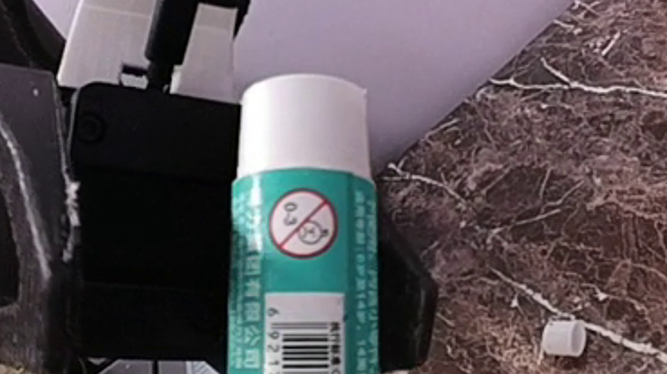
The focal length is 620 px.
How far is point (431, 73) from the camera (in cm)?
76.3
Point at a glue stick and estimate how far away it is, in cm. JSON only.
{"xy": [302, 295], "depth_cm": 8.4}
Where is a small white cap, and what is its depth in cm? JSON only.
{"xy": [302, 120], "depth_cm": 9.5}
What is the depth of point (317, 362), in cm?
8.1
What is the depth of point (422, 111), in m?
0.77
